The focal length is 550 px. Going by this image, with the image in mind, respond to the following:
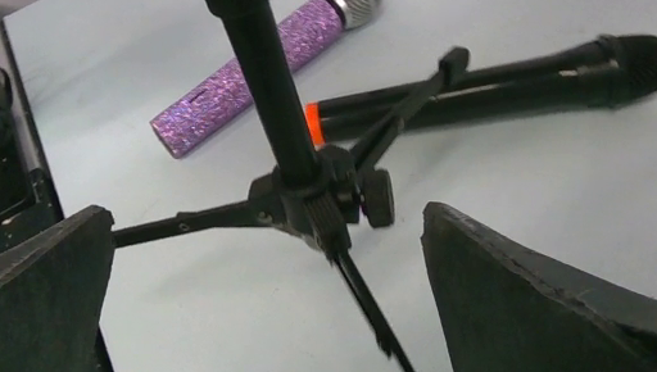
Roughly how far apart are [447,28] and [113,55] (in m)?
0.33

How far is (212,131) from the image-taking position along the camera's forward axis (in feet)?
1.46

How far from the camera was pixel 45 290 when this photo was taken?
0.10 m

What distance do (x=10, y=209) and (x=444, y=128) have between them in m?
0.35

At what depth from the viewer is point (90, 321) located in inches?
4.95

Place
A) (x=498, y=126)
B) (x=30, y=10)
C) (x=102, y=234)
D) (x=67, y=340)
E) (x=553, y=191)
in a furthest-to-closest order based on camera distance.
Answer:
(x=30, y=10) > (x=498, y=126) > (x=553, y=191) > (x=102, y=234) > (x=67, y=340)

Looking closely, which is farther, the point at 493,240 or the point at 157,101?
the point at 157,101

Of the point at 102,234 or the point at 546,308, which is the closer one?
the point at 546,308

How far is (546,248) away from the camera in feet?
1.14

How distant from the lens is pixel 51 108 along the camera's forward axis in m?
0.52

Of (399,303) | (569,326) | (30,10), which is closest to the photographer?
(569,326)

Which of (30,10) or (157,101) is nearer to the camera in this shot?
(157,101)

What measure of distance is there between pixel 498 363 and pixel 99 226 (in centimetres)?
9.3

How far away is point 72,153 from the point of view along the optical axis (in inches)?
18.50

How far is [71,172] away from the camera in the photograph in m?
0.46

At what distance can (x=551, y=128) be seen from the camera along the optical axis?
1.318 ft

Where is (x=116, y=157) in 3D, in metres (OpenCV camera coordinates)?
(-0.183, -0.025, 0.457)

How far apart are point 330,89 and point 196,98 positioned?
0.11m

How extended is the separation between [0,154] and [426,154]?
371 millimetres

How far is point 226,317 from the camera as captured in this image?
35.3 centimetres

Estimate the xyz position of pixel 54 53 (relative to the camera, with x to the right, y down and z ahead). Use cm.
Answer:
(-30.4, -14.7, 57.4)

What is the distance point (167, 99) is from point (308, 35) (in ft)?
0.47

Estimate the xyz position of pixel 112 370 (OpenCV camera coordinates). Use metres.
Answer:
(-0.137, 0.117, 0.343)
